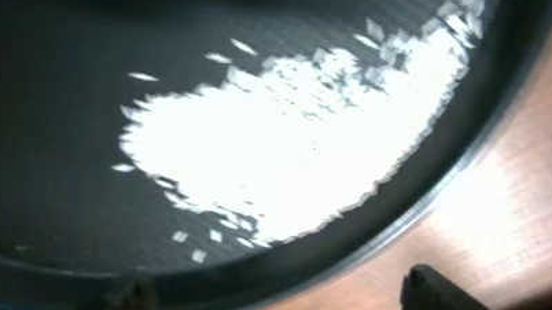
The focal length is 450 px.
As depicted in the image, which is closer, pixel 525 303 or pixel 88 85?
pixel 88 85

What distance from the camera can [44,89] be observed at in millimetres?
179

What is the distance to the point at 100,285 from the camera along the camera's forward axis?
0.717ft

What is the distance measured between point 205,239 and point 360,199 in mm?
73

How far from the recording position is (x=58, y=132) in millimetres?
187

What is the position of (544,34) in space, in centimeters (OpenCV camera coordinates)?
(9.0, -4.0, 14.6)

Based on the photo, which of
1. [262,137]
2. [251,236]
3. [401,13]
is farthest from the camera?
[251,236]

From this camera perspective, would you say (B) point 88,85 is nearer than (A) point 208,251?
Yes

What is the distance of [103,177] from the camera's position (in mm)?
196

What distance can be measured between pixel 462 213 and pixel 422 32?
83 millimetres

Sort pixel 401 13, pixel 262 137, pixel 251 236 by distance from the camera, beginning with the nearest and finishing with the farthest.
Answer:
pixel 401 13 < pixel 262 137 < pixel 251 236

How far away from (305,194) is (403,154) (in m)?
0.044

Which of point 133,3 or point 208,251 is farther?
point 208,251

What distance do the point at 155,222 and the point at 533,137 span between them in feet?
0.541

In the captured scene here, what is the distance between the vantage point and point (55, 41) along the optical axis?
17.1 centimetres

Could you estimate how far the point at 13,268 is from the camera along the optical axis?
0.218 meters

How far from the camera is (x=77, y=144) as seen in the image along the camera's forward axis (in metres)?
0.189

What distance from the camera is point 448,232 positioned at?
0.200 meters

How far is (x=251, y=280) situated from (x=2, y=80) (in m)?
0.136

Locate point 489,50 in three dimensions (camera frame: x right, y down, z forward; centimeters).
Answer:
(7.8, -3.8, 16.0)

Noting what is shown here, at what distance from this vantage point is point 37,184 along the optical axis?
0.652 ft

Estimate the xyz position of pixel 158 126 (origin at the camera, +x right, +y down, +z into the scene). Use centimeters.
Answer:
(-4.8, -1.2, 18.4)

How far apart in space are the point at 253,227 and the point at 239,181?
24mm
